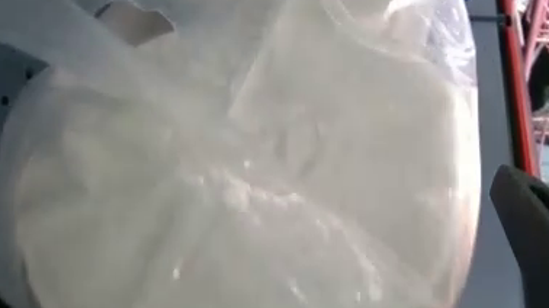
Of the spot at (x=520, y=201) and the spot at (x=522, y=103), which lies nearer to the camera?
spot at (x=520, y=201)
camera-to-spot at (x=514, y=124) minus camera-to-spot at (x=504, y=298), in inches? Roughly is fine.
4
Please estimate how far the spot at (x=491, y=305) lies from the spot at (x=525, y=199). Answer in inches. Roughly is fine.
6
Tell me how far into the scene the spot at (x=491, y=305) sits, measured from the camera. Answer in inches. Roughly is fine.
9
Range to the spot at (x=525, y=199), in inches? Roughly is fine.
4
